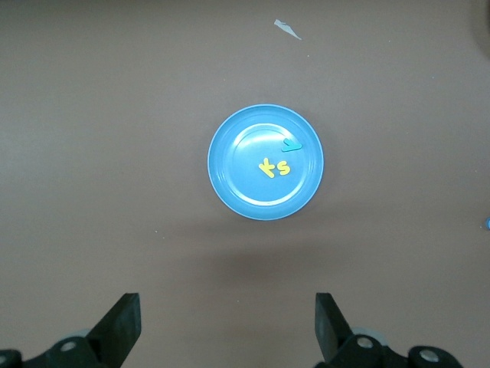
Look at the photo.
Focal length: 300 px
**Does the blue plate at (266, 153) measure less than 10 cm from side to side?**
No

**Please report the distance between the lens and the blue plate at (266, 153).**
52.2 cm

